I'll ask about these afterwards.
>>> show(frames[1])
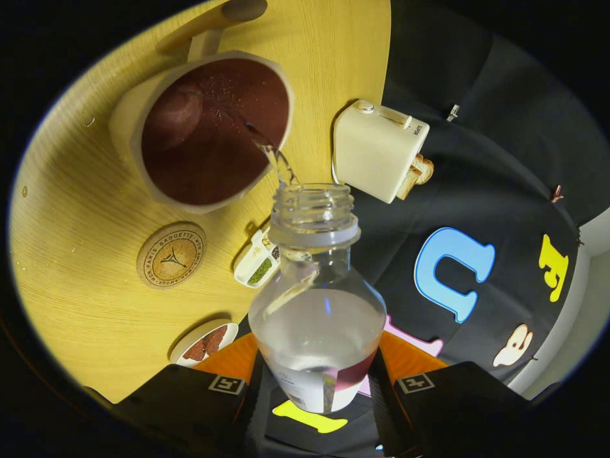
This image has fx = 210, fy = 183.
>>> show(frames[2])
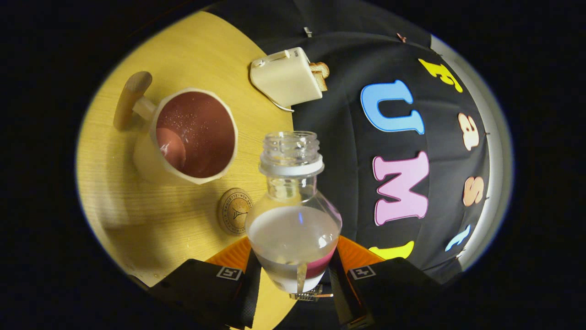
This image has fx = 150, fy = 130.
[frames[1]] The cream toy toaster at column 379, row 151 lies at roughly 32.0 centimeters from the camera.
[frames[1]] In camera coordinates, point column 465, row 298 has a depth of 51.2 centimeters.
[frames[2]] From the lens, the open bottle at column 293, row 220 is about 8.0 centimeters away.
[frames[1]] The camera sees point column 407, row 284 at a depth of 55.9 centimeters.
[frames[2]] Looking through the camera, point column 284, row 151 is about 7.3 centimeters away.
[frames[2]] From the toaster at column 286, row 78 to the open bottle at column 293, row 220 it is 35.6 centimeters.
